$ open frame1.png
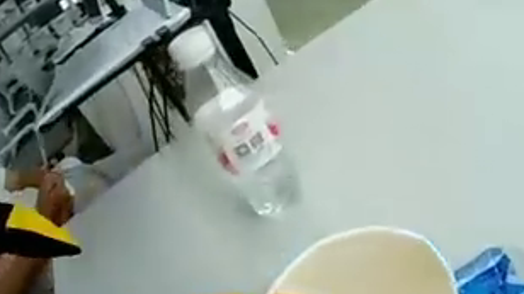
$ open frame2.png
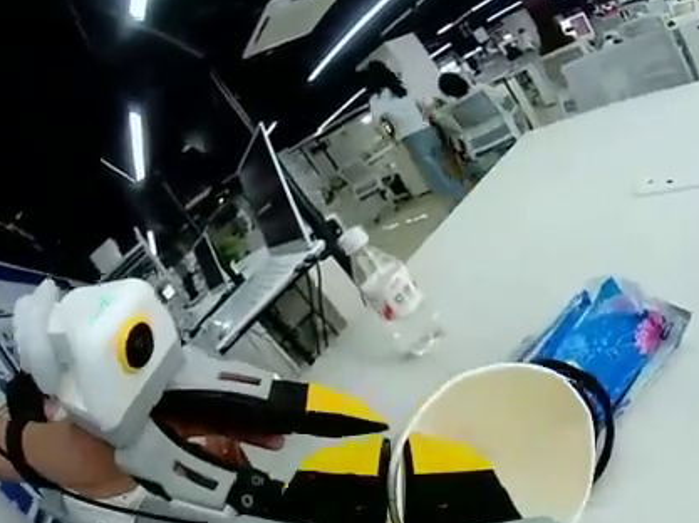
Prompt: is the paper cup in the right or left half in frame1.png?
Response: Right

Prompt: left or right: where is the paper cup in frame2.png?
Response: Right

